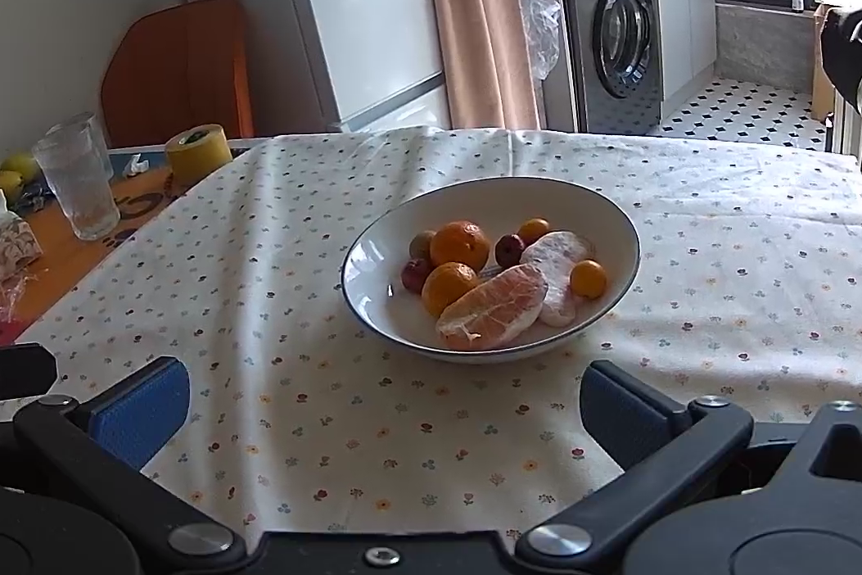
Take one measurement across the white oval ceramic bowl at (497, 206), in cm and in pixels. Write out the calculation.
True size ≈ 20.1 cm
Edges: (345, 297), (639, 244)
Size in the image = sqrt((639 - 345)^2 + (297 - 244)^2) = 299 px
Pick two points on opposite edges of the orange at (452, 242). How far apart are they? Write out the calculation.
True size ≈ 4.3 cm
Edges: (431, 239), (491, 249)
Size in the image = sqrt((491 - 431)^2 + (249 - 239)^2) = 61 px
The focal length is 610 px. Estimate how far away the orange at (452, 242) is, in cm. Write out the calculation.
Depth = focal length * true size / size in the image = 610 * 4.3 / 61 = 43.0 cm
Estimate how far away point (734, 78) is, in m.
2.475
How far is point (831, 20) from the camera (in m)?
0.931
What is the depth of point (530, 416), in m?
0.327
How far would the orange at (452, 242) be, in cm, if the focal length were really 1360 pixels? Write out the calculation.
Depth = focal length * true size / size in the image = 1360 * 4.3 / 61 = 95.9 cm
